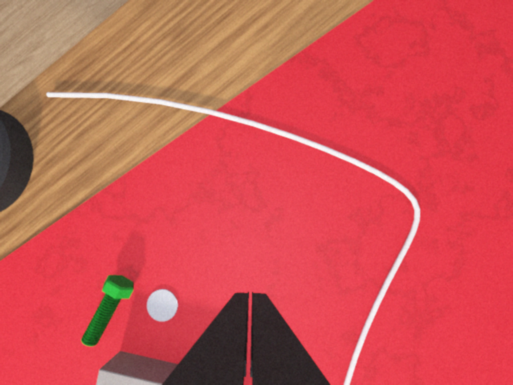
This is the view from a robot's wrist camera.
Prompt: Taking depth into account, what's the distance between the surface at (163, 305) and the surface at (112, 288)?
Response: Approx. 1.5 in.

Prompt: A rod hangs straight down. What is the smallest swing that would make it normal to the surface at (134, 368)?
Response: Approx. 90 degrees.

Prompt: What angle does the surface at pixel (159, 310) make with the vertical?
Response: Approx. 90 degrees.

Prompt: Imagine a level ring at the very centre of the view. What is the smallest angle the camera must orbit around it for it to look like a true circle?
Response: Approx. 6 degrees.

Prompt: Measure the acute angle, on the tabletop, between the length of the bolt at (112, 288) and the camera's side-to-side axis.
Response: Approx. 62 degrees.

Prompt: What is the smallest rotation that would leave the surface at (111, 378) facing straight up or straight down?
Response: Approx. 0 degrees.

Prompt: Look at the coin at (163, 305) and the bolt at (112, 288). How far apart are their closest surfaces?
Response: Approx. 0.5 in.

